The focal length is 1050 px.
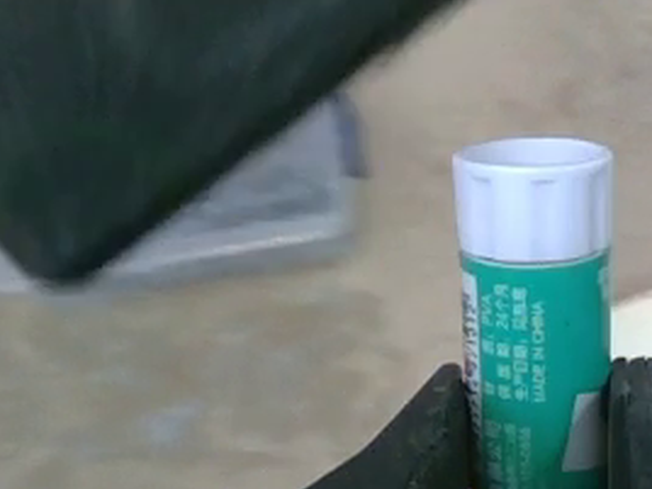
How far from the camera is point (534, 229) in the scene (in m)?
0.123

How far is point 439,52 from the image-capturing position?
47.4 centimetres

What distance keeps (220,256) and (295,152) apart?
0.159 feet

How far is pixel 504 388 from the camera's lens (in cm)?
13.2

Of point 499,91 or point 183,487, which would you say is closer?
point 183,487

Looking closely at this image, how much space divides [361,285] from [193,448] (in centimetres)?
8.6

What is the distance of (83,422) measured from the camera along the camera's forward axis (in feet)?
1.401

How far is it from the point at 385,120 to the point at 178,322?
119 mm

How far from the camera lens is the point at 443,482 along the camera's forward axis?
0.358 ft

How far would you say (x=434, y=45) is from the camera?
1.563 ft

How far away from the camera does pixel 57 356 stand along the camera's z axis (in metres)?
0.441

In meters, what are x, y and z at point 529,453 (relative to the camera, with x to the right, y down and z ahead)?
(0.026, 0.027, 0.133)

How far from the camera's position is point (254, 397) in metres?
0.417

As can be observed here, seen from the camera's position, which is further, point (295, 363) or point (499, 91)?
point (499, 91)

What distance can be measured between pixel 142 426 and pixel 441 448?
32.1 cm

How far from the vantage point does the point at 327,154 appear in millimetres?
413

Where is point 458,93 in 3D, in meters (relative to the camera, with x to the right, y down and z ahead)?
(0.058, -0.066, 0.461)

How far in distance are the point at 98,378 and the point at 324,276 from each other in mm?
91

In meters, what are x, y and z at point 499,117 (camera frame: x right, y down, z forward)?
(0.075, -0.055, 0.451)

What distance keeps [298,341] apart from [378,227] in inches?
2.23
